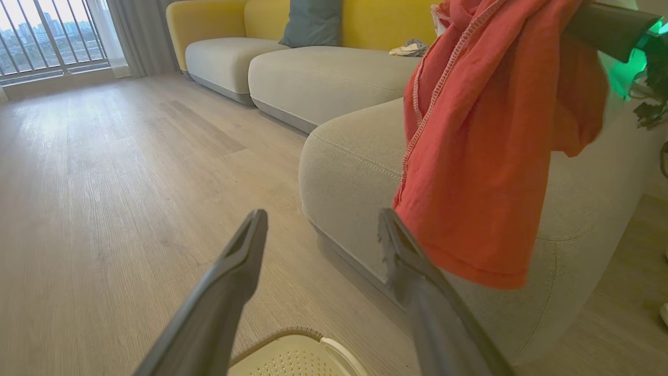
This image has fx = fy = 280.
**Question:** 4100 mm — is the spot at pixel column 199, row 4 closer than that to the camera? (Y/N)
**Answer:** Y.

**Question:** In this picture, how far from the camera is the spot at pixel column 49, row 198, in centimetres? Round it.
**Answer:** 103 cm.

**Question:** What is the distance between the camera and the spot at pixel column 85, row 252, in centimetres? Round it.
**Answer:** 79 cm.

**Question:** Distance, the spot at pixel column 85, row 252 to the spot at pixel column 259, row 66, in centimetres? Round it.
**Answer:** 118 cm.

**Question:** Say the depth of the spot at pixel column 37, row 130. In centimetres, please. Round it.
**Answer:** 166 cm.

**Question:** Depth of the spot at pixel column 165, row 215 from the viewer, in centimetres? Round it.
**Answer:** 93 cm.

